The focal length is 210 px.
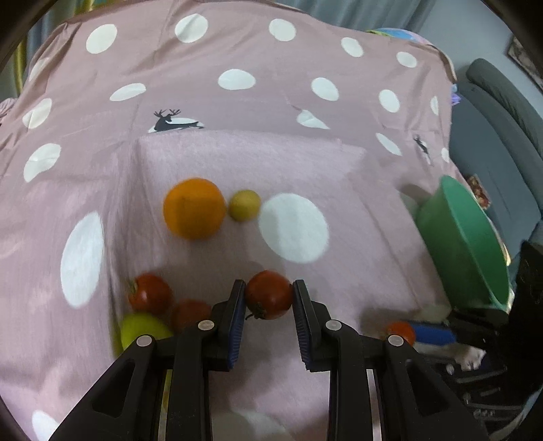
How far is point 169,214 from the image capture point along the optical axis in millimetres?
128

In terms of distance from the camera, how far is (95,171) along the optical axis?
14.6 cm

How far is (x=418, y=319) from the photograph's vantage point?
15.2cm

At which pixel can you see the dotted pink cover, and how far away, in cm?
(238, 78), 31.0 cm

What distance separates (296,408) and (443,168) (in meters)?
0.73

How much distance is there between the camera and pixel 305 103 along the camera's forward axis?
33.3 cm

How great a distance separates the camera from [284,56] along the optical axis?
0.33 meters

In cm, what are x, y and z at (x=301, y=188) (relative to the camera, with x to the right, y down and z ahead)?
(3.3, -4.6, 21.4)

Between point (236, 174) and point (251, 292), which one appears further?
point (236, 174)

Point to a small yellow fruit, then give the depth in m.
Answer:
[244,205], 0.166 m

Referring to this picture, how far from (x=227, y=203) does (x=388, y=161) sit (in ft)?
0.97

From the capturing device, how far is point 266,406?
0.11 m

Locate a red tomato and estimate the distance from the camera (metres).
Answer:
(268, 299), 0.107 metres

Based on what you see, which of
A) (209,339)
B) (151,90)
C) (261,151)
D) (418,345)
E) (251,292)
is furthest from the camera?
(151,90)

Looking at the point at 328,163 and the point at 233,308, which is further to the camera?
the point at 328,163

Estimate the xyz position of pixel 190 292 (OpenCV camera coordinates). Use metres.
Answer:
(-0.056, 0.043, 0.136)

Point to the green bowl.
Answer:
(465, 244)

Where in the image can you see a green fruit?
[143, 331]

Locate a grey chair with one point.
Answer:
[492,112]

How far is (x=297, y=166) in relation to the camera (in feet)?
0.71

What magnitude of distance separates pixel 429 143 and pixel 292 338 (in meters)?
0.65

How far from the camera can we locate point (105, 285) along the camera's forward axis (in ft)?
0.31

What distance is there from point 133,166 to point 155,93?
21.9 cm
